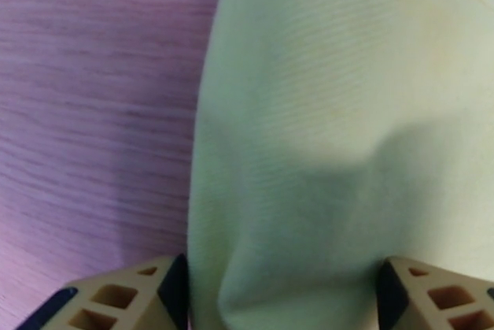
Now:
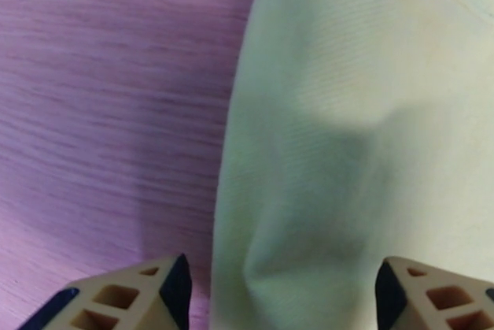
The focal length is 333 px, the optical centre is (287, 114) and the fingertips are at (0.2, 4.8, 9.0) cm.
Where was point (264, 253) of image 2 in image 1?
[237, 290]
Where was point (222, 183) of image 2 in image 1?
[192, 208]
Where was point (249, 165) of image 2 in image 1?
[222, 190]
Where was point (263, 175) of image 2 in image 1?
[236, 201]
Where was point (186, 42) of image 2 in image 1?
[151, 45]
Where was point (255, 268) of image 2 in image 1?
[229, 302]
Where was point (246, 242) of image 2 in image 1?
[220, 273]
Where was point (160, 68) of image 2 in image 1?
[123, 77]
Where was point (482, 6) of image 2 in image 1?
out of view
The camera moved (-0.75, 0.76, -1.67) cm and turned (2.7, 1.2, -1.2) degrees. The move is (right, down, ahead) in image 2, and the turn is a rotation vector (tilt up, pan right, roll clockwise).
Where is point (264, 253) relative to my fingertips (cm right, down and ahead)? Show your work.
In image 1: (237, 290)
Lens distortion: too large to triangulate
Depth: about 9.4 cm
Right of the camera: about -0.7 cm
Down from the camera: about 4.2 cm
From the fingertips = (right, down, depth) - fingertips = (-0.7, 4.2, 9.4) - (0.2, 4.8, 9.0) = (-0.9, -0.6, 0.4) cm
Between the fingers? maybe
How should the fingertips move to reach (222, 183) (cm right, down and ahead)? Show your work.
In image 1: (192, 208)
Lens distortion: too large to triangulate
Depth: about 10.1 cm
Right of the camera = (x - centre x) * depth / focal length = (222 - 287) * 10.1 / 333 = -2.0 cm
Down from the camera = (y - centre y) * depth / focal length = (183 - 114) * 10.1 / 333 = 2.1 cm
From the fingertips = (right, down, depth) - fingertips = (-2.0, 2.1, 10.1) - (0.2, 4.8, 9.0) = (-2.2, -2.7, 1.1) cm
Between the fingers? no
